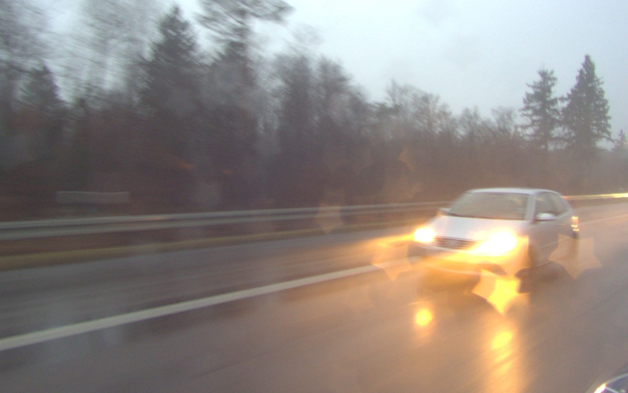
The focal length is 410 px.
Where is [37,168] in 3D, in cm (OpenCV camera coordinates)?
(-1831, -174, 2607)

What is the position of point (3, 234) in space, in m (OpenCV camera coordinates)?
(-5.63, 0.66, 7.13)

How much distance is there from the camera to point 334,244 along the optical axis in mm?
10499

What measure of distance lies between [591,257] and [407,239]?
13.9 feet

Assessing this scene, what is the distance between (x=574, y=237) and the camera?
795cm

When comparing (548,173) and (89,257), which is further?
(548,173)

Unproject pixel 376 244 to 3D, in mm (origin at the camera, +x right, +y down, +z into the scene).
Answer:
(1509, 1107, 10321)

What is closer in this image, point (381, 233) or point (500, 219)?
point (500, 219)

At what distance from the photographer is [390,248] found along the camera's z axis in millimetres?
9816

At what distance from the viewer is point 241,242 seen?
10.3m

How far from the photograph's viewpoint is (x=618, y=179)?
5624cm

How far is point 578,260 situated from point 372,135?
4306cm

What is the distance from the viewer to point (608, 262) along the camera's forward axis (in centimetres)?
813

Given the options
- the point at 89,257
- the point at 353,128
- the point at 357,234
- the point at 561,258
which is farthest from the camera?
the point at 353,128

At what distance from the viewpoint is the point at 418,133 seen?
72570 mm

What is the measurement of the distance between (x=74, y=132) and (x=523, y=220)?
36.5 meters

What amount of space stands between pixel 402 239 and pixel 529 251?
520cm

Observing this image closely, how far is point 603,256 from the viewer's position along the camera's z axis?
887 cm

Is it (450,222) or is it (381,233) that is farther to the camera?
(381,233)

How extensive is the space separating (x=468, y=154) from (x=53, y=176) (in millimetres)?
47518

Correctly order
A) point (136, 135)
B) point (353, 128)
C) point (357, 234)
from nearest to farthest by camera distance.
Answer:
point (357, 234)
point (136, 135)
point (353, 128)

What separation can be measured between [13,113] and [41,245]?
76.7 ft

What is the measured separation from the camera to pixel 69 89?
111ft
